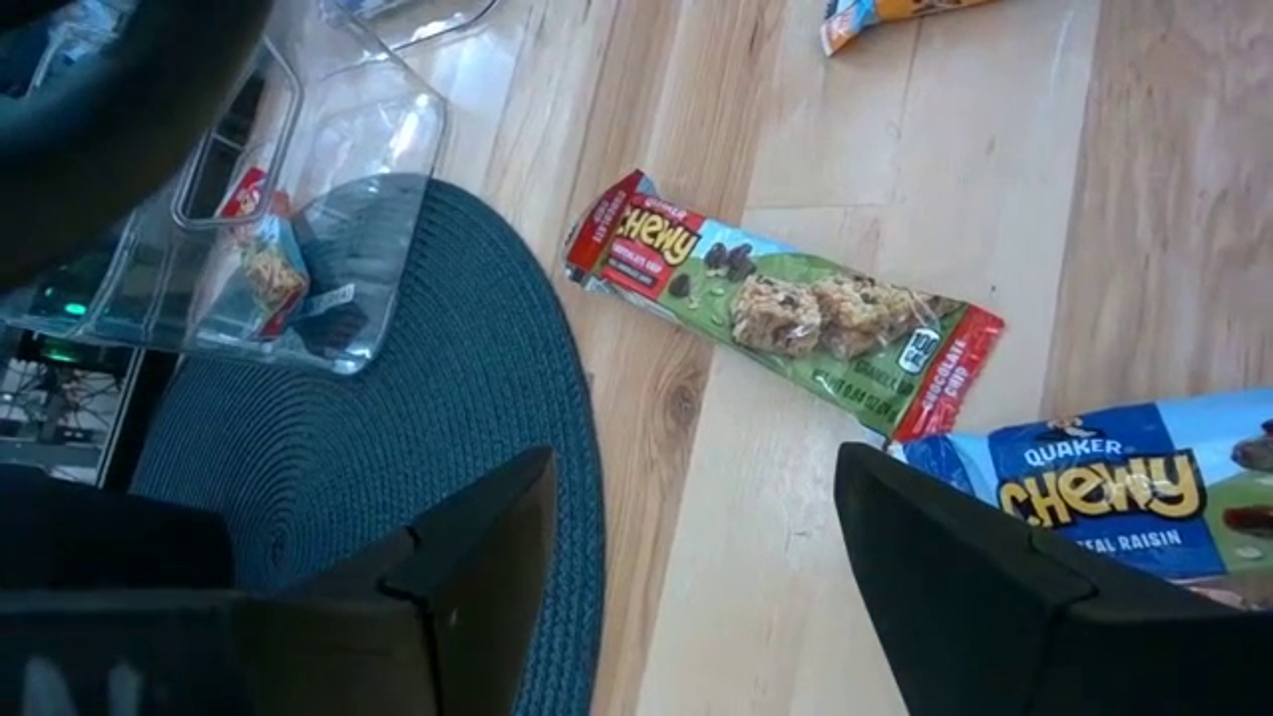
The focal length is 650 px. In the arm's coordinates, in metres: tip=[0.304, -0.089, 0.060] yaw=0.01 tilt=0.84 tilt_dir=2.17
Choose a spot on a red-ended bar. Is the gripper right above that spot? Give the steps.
Red-ended bar: at (780, 305)
Where the gripper would land: (828, 511)
Error right in the image ≈ -0.002 m
Error up in the image ≈ 0.053 m
Image right, in the arm's axes = (cos(yaw), sin(yaw)) = (cos(0.01), sin(0.01)) = (1.000, 0.010)
Image up, in the arm's axes = (-sin(yaw), cos(yaw)) = (-0.010, 1.000)
Move = error right · image right + error up · image up = -0.002 · (1.000, 0.010) + 0.053 · (-0.010, 1.000) = (-0.003, 0.053) m
Target = tip + move = (0.304, -0.089) + (-0.003, 0.053) = (0.301, -0.036) m
Distance to move = √((-0.003)² + 0.053²) = 0.053 m
Lined up (within 0.02 m)? 0.053 ≥ 0.02, so no
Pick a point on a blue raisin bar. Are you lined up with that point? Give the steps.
Blue raisin bar: at (1114, 488)
Where the gripper would land: (828, 511)
Error right in the image ≈ 0.062 m
Error up in the image ≈ -0.001 m
Image right, in the arm's axes = (cos(yaw), sin(yaw)) = (cos(0.01), sin(0.01)) = (1.000, 0.010)
Image up, in the arm's axes = (-sin(yaw), cos(yaw)) = (-0.010, 1.000)
Move = error right · image right + error up · image up = 0.062 · (1.000, 0.010) + (-0.001) · (-0.010, 1.000) = (0.062, 0.000) m
Target = tip + move = (0.304, -0.089) + (0.062, 0.000) = (0.366, -0.089) m
Distance to move = √(0.062² + 0.000²) = 0.062 m
Lined up (within 0.02 m)? 0.062 ≥ 0.02, so no
